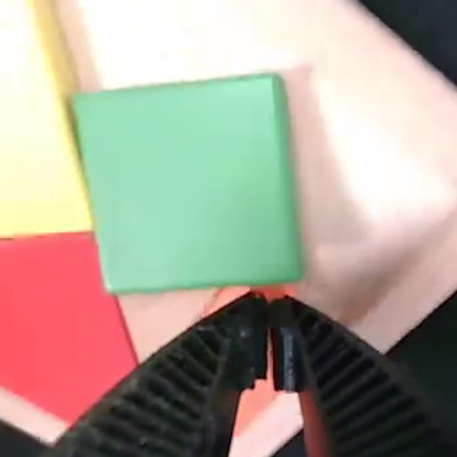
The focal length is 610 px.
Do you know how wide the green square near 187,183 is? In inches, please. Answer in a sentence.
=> In reality, the green square near 187,183 is 1.6 inches wide.
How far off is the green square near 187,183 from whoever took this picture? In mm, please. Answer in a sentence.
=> The distance between the lens and the green square near 187,183 is 116 millimetres.
